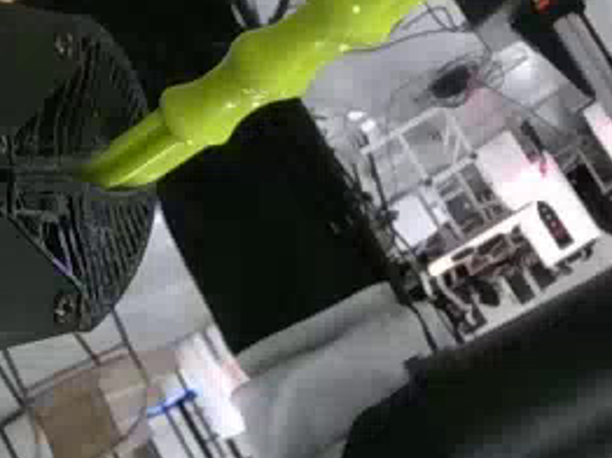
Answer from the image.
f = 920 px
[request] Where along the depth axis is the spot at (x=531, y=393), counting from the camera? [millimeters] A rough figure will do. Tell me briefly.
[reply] 383 millimeters, roughly.
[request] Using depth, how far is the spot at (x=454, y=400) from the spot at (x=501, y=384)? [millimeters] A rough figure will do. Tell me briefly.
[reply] I'd say 21 millimeters.
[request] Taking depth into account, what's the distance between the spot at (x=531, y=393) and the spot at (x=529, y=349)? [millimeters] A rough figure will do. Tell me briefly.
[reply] Estimated: 20 millimeters.
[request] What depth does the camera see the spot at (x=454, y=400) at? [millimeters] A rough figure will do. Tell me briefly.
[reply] The depth is 395 millimeters.
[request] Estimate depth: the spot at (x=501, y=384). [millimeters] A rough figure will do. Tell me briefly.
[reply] Roughly 390 millimeters from the viewpoint.
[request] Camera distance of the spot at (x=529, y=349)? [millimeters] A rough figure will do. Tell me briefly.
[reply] The camera is 393 millimeters from the spot at (x=529, y=349).
